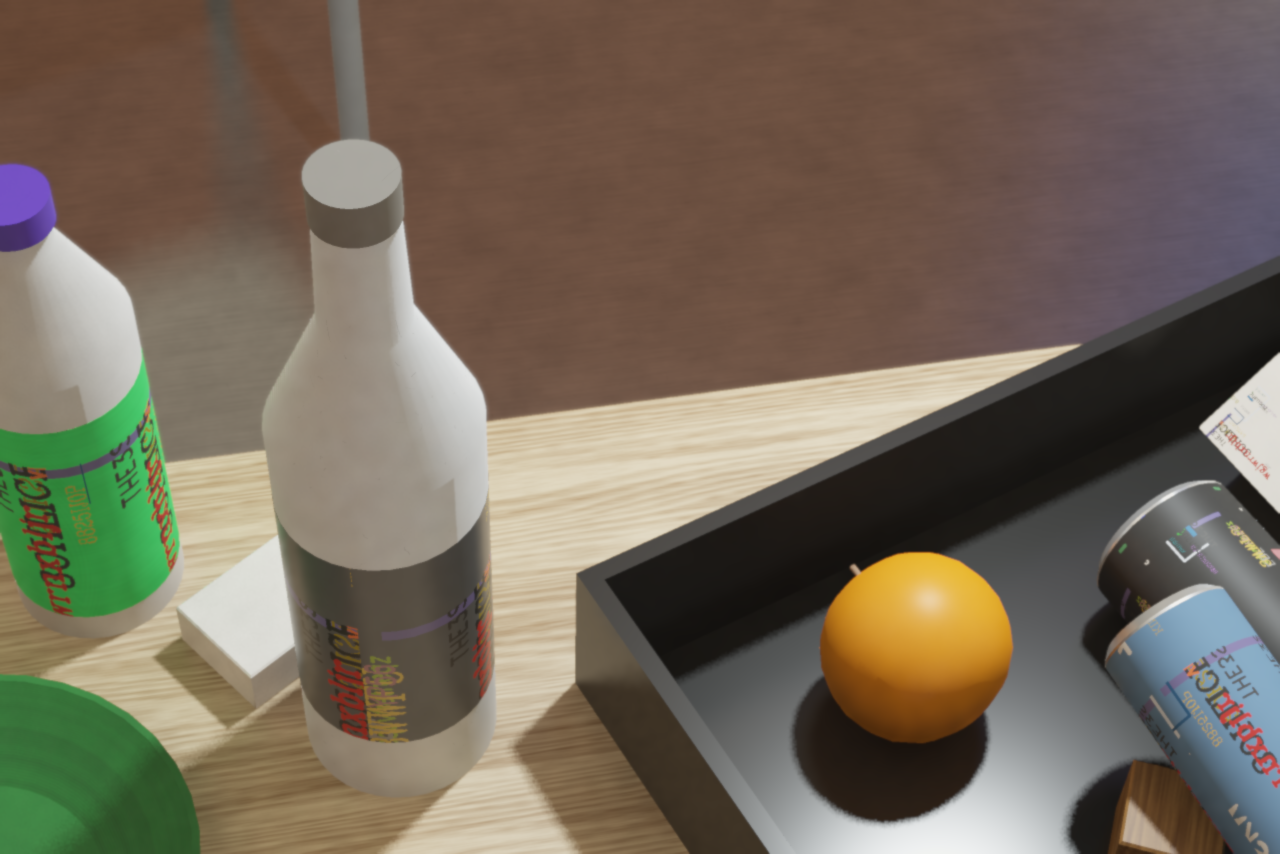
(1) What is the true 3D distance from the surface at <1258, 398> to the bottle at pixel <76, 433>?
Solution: roughly 47 centimeters
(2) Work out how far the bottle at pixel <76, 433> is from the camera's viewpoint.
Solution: Depth: 86 centimeters.
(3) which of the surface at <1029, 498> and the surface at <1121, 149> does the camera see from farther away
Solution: Looks like the surface at <1121, 149>.
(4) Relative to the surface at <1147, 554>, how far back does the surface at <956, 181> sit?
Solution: Roughly 145 centimeters.
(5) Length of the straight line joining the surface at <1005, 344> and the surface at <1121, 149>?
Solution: Approximately 31 centimeters.
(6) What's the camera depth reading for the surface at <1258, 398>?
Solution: Looks like 97 centimeters.
